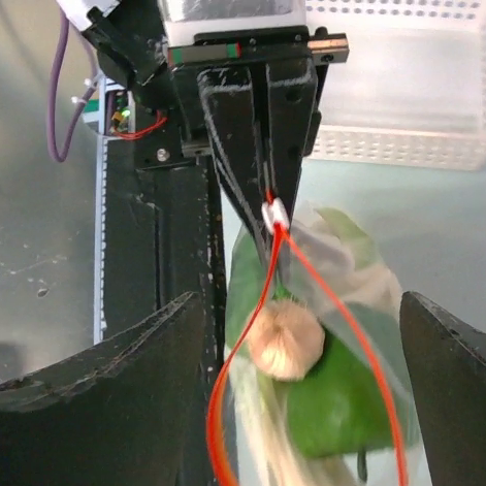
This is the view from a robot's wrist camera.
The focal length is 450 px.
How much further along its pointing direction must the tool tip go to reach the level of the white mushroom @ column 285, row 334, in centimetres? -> 3.6 centimetres
